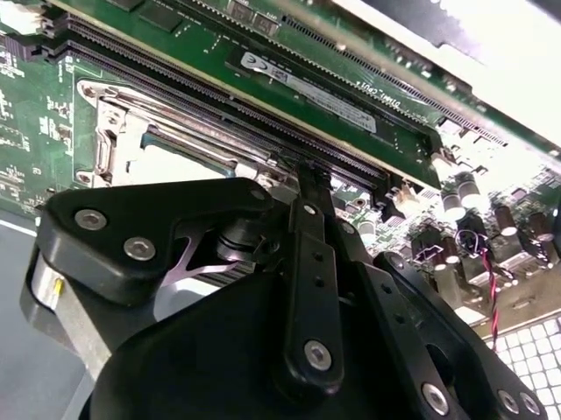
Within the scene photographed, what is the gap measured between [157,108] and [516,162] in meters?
0.145

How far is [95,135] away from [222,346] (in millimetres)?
125

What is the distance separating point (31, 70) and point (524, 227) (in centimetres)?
22.0

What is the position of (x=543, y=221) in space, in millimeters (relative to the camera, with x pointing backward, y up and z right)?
(-149, -6, 115)

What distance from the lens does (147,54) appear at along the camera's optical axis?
12.0 cm

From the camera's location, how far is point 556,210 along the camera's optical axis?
5.90 inches

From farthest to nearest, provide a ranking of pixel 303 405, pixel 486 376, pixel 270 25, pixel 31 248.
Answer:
pixel 31 248 > pixel 270 25 > pixel 486 376 > pixel 303 405

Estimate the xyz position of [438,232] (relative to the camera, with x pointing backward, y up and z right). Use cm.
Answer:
(-16.8, -1.2, 7.7)

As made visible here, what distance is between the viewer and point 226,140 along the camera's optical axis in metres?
0.146

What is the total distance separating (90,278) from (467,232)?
15.0 cm

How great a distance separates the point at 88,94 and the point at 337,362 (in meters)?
0.139

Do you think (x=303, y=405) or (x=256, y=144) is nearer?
(x=303, y=405)

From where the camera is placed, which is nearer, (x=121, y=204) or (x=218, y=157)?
(x=121, y=204)

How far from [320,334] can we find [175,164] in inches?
4.35

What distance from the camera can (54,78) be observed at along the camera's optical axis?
0.453ft

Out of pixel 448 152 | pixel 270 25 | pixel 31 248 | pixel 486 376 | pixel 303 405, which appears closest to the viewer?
pixel 303 405

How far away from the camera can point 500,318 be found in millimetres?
165

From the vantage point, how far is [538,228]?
0.490 ft

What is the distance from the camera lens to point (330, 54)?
11.6 centimetres

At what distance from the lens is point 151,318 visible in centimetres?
7.3

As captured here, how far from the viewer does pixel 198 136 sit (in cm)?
14.5

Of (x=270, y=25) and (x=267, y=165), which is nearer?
(x=270, y=25)

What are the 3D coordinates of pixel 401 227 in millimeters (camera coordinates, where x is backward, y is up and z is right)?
(-172, -9, 60)
